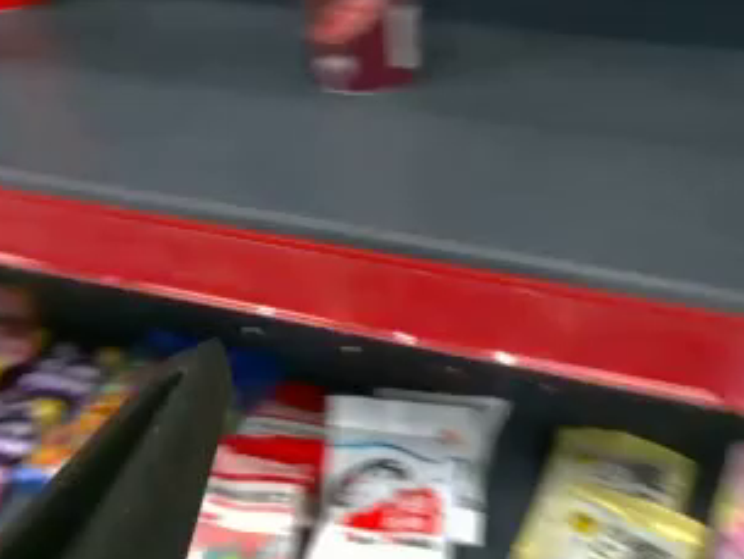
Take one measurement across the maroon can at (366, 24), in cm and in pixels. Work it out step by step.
Actual size: about 7.0 cm
Edge pixels: (306, 24), (420, 24)
Apparent size = 420 - 306 = 114 px
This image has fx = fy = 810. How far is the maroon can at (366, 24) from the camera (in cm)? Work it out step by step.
Depth = focal length * actual size / apparent size = 810 * 7.0 / 114 = 49.7 cm
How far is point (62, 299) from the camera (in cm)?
98.5
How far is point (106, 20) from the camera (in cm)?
60.3
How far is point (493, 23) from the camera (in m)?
0.589
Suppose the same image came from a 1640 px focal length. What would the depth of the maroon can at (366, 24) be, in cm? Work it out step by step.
Depth = focal length * actual size / apparent size = 1640 * 7.0 / 114 = 100.7 cm
